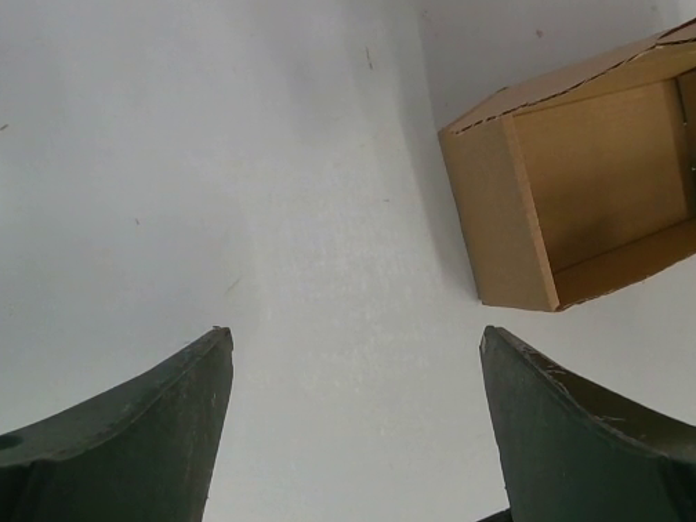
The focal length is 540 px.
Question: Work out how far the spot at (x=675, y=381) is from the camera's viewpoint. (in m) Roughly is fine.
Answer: 0.33 m

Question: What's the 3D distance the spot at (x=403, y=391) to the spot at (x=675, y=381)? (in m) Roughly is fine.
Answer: 0.19 m

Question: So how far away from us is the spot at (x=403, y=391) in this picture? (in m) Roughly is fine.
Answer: 0.26 m

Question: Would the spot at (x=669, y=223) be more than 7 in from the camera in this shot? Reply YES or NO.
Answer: YES

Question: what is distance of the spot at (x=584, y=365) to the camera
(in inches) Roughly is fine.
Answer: 12 in

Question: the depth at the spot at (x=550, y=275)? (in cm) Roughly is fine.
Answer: 23 cm

